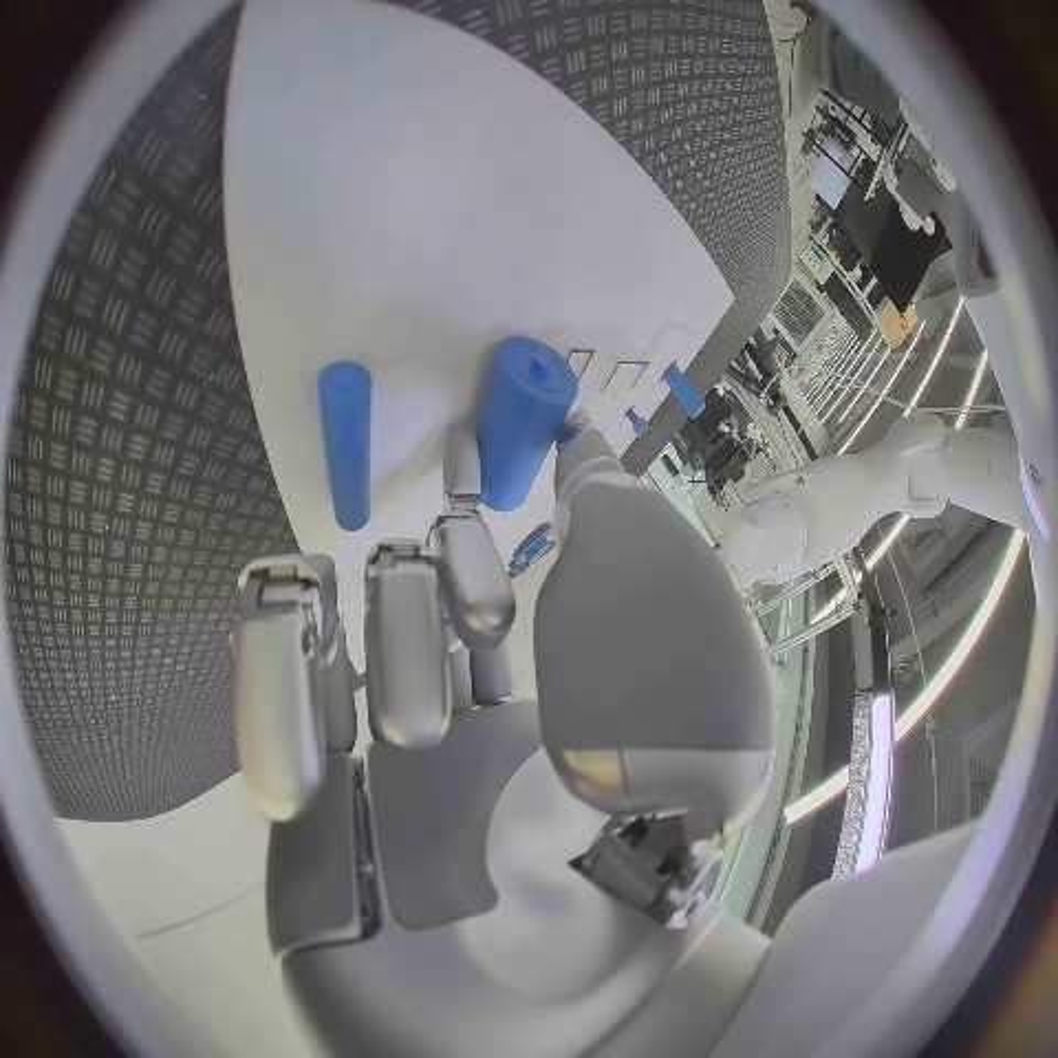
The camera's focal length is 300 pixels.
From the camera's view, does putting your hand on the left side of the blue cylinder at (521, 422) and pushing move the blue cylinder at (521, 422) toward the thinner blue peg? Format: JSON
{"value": "no"}

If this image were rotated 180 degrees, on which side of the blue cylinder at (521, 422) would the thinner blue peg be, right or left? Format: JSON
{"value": "right"}

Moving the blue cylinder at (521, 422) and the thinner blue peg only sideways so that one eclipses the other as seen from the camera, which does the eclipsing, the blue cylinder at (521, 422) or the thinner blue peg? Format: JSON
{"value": "the thinner blue peg"}

